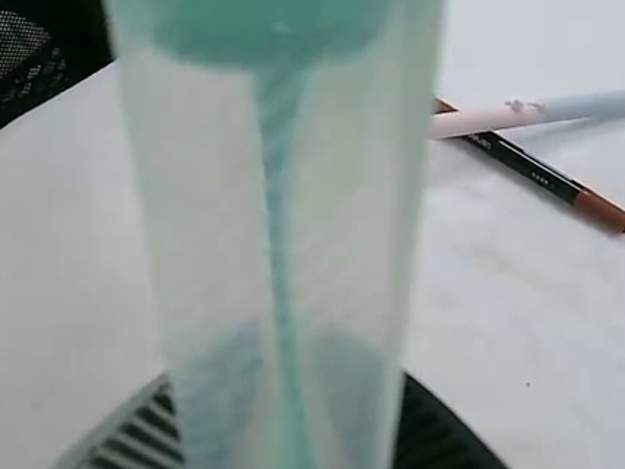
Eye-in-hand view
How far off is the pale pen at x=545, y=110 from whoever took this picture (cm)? About 33.1cm
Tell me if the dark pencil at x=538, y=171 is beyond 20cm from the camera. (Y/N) Y
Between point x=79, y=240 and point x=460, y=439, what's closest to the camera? Point x=460, y=439
